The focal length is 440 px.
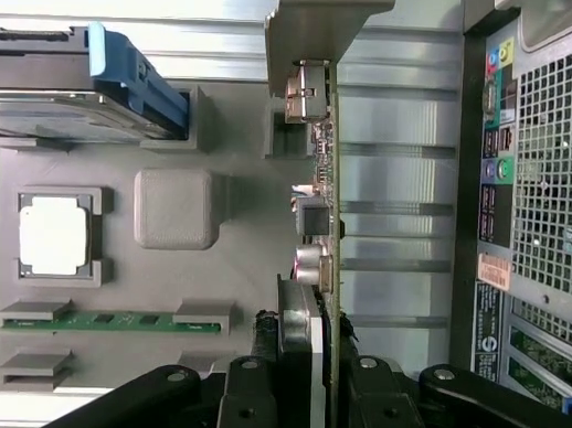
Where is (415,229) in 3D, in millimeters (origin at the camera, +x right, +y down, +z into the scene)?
(90, 11, 302)

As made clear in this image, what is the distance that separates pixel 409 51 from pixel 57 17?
24.1 centimetres

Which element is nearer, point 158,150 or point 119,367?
point 158,150

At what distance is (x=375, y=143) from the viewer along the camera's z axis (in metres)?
0.297

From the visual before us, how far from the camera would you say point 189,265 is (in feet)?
0.965

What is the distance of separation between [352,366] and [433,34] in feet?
0.844

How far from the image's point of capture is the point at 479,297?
290mm

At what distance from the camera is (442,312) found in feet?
1.002

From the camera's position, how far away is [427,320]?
1.002ft

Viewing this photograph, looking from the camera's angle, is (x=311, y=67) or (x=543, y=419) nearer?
(x=543, y=419)

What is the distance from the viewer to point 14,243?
0.941 ft

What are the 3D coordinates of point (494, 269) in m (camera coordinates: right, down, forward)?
(0.127, 0.034, 0.267)

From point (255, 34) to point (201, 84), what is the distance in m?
0.050

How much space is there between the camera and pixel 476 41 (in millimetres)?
277

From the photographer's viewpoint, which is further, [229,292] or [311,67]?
[229,292]

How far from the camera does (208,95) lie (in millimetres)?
288

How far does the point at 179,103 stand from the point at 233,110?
2.38 inches

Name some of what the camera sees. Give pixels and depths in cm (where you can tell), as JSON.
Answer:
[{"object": "grey holder tray", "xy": [239, 150], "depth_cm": 29.0}, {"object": "processor chip", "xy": [55, 235], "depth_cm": 27.5}, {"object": "gpu", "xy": [324, 205]}, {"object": "hard drive", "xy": [62, 85], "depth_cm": 13.9}, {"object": "green memory stick", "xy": [110, 319], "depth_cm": 28.1}]
